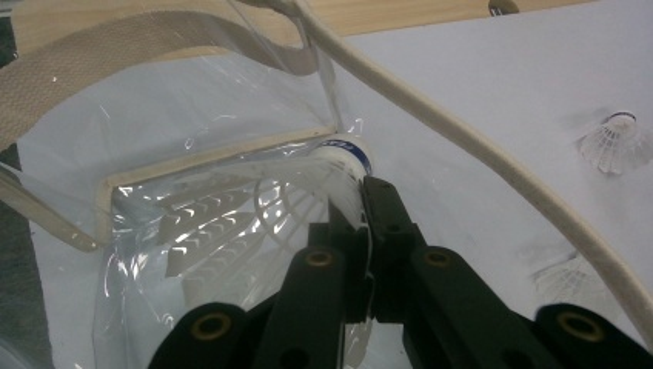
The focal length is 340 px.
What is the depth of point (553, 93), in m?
0.399
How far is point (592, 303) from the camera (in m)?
0.343
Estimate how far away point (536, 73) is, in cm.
40.0
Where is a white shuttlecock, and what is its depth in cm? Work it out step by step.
Position in the image: (618, 145)
Edges: (602, 124), (635, 167)
Size in pixels = √((635 - 602)² + (167 - 124)²) = 54 px
Actual size ≈ 6.6 cm
Distance from the camera = focal length · actual size / size in pixels = 340 · 6.6 / 54 = 41.6 cm
